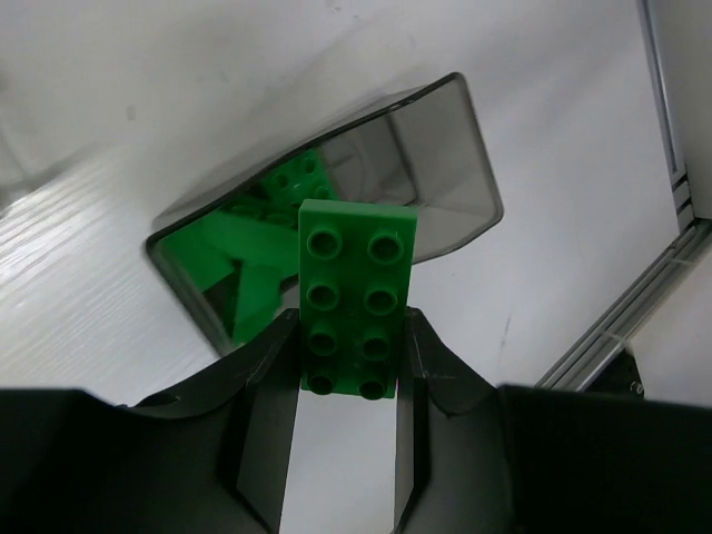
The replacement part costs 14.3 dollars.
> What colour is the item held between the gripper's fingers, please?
Green
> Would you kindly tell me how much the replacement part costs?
14.3 dollars
> Find which of the metal rail at (640, 302) and the dark smoky grey container at (450, 151) lies farther from the camera. Use a full sentence.
Of the metal rail at (640, 302) and the dark smoky grey container at (450, 151), the camera is farther from the metal rail.
> width of the dark green two-by-four lego at (356, 296)? Use a full sentence.
The span of the dark green two-by-four lego at (356, 296) from edge to edge is 3.0 cm.
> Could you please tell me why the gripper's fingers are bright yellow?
The gripper's fingers are actually black or dark grey, not bright yellow.
> How far apart are the metal rail at (640, 302) and the dark green two-by-four lego at (356, 296) in real space, point to point? Use a full sentence.
distance from the metal rail at (640, 302) to the dark green two-by-four lego at (356, 296) is roughly 41.3 cm
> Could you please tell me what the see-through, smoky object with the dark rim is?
It is an open container with some bricks inside it.
